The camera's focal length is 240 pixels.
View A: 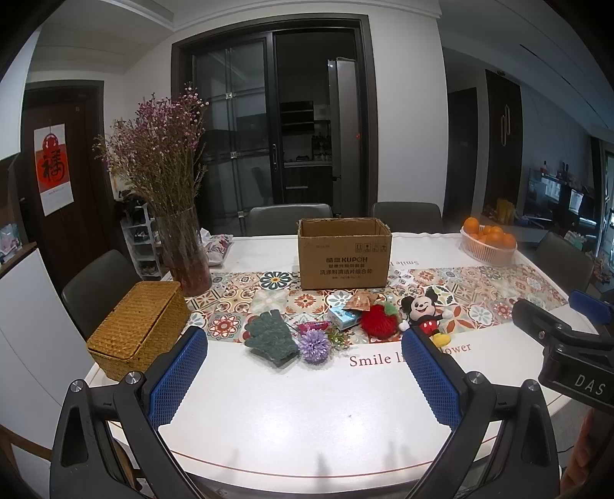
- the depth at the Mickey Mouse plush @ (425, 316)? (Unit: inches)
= 17.6
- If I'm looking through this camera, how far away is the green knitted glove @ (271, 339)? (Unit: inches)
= 16.7
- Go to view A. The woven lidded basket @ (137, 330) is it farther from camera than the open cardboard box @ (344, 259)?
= No
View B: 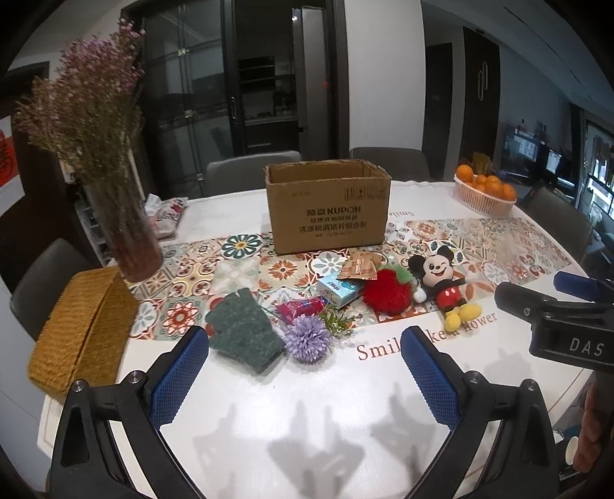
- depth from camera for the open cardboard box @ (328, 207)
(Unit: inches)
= 16.5
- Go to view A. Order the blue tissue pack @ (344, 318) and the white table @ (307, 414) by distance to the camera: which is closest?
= white table
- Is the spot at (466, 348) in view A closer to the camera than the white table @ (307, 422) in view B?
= No
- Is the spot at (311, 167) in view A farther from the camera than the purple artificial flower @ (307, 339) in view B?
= Yes
